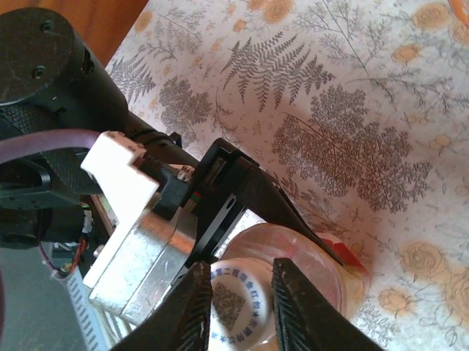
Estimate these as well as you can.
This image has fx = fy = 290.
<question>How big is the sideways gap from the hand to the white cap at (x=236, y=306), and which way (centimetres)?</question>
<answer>0.2 left</answer>
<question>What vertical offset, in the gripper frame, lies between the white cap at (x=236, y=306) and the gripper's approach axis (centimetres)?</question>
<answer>0.8 down</answer>
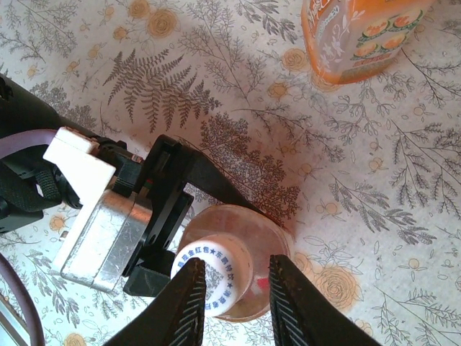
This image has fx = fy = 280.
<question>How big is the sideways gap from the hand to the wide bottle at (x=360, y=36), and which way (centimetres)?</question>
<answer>8.9 right</answer>
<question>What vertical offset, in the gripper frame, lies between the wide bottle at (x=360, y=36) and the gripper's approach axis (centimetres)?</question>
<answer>7.1 up</answer>
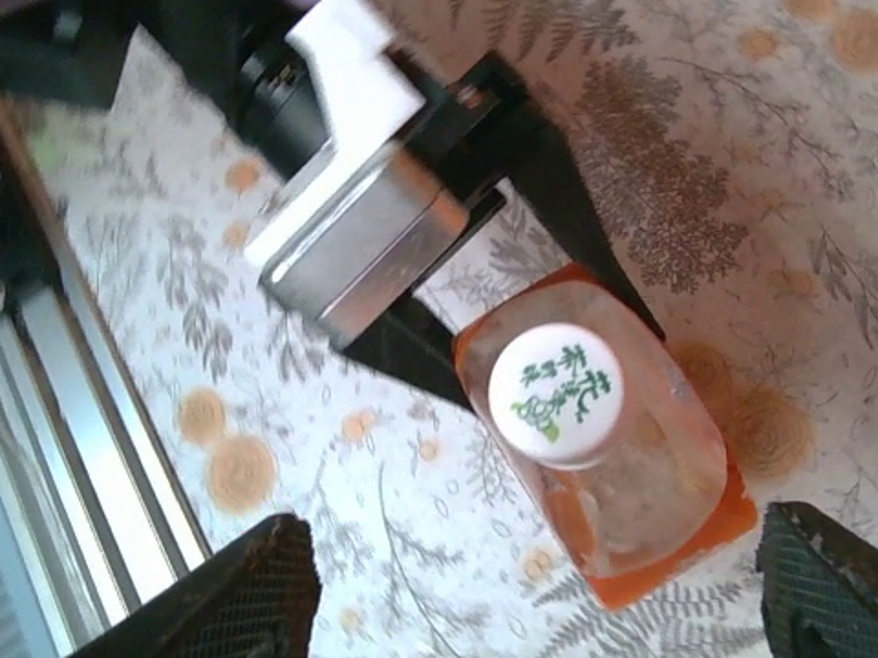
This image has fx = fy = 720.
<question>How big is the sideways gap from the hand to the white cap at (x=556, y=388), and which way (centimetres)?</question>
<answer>0.4 right</answer>
